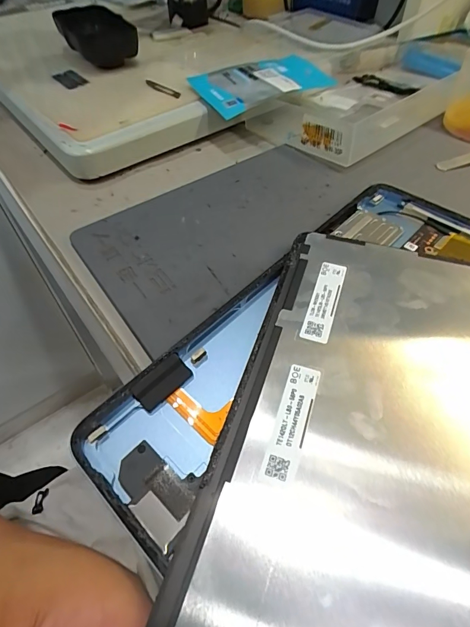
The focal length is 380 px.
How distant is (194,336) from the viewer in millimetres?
167

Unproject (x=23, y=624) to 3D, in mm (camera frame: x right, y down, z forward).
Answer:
(-58, 85, 102)

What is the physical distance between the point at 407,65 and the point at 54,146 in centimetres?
35.4

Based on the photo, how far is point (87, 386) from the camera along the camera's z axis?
1046 millimetres

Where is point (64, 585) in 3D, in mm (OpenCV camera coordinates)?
(-51, 81, 112)

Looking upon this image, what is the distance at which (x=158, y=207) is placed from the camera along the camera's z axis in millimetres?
242

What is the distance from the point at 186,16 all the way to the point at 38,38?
180mm

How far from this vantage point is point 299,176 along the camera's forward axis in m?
0.259

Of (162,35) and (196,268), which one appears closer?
(196,268)

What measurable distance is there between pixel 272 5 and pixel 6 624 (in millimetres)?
642

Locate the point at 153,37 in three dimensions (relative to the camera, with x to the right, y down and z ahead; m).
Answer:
(-0.085, -0.291, 0.396)

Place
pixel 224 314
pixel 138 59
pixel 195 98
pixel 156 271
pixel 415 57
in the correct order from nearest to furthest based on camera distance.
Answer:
pixel 224 314 < pixel 156 271 < pixel 195 98 < pixel 138 59 < pixel 415 57

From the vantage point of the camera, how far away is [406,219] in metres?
0.217

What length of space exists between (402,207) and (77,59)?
0.334 m

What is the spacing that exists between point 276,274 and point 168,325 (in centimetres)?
6.0

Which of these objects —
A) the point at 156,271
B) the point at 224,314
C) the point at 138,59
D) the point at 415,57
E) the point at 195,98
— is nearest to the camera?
the point at 224,314

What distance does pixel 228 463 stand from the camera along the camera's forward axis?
130 mm

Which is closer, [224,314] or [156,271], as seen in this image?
[224,314]

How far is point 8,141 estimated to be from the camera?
0.319 m

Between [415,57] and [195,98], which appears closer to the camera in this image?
[195,98]

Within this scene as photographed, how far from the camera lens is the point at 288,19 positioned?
413mm

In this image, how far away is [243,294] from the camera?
0.181 meters
